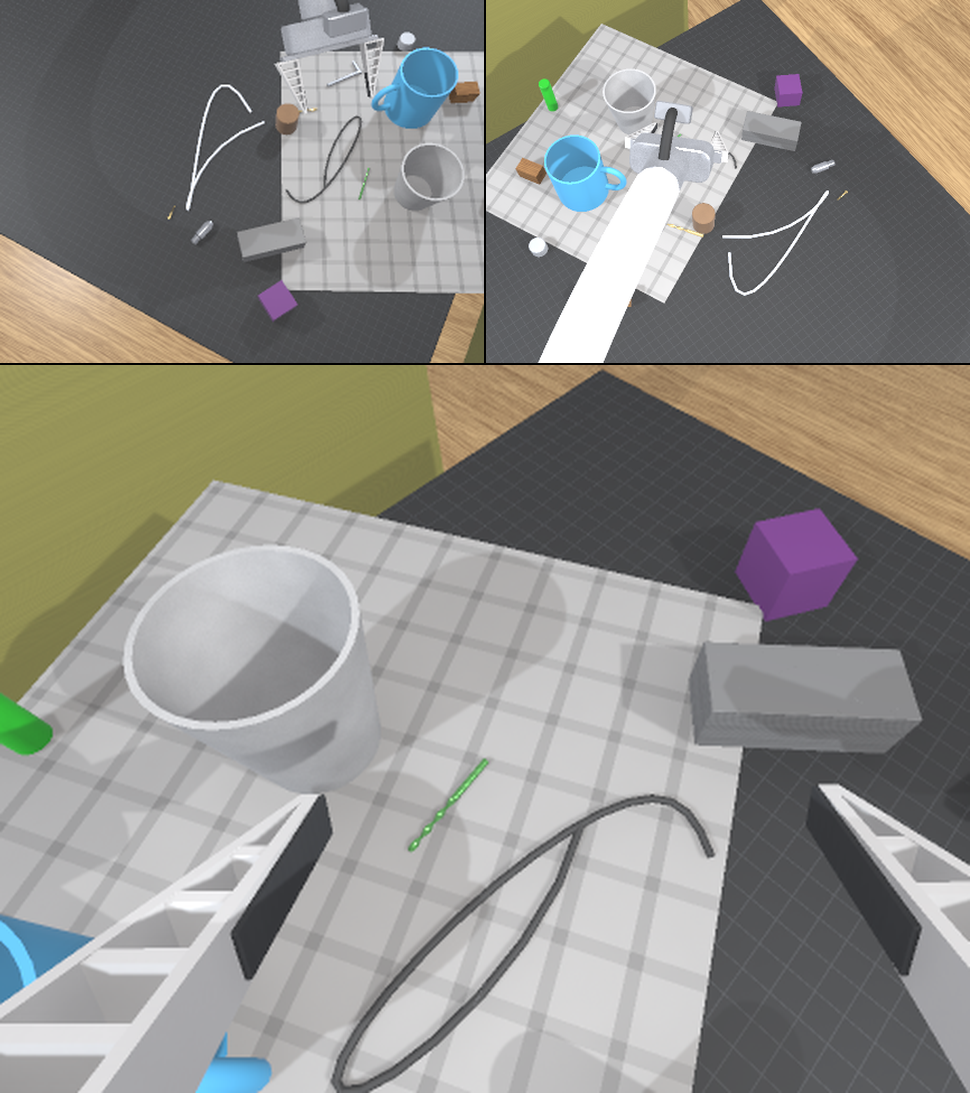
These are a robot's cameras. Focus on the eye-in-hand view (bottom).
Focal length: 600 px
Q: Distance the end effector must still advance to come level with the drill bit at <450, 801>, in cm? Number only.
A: 15
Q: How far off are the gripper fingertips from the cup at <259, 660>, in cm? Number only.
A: 23
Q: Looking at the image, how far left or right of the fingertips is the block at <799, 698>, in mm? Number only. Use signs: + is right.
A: 113
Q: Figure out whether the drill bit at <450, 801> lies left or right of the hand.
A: left
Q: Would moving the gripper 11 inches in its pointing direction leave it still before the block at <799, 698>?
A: no
